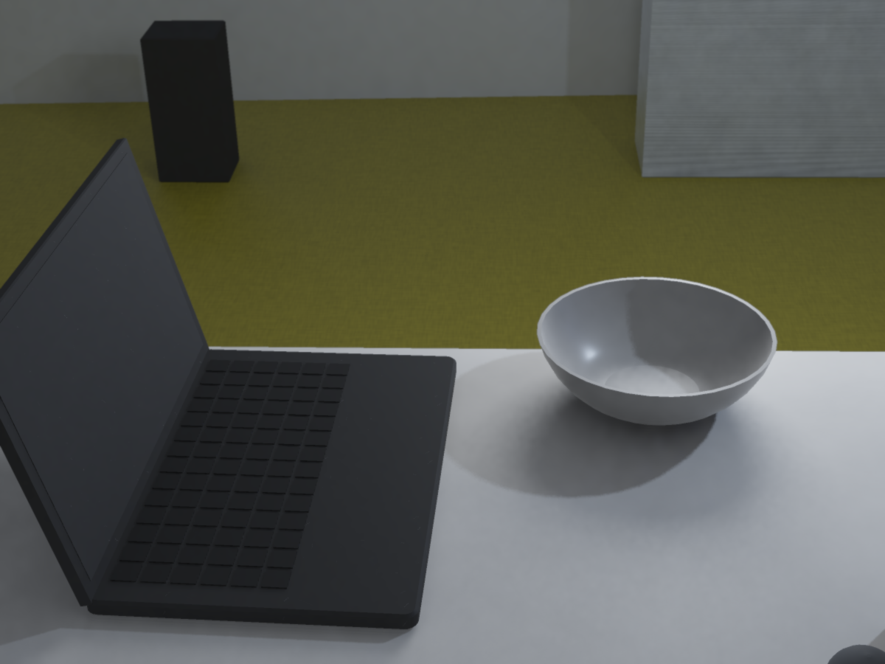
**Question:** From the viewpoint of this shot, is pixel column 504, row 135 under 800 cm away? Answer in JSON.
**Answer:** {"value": true}

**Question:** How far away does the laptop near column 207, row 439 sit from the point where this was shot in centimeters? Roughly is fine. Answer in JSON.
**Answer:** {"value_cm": 97}

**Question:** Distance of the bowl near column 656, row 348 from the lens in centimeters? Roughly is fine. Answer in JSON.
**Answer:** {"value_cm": 107}

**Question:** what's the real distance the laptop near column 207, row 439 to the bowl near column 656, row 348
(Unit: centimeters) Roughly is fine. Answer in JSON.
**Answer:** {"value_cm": 36}

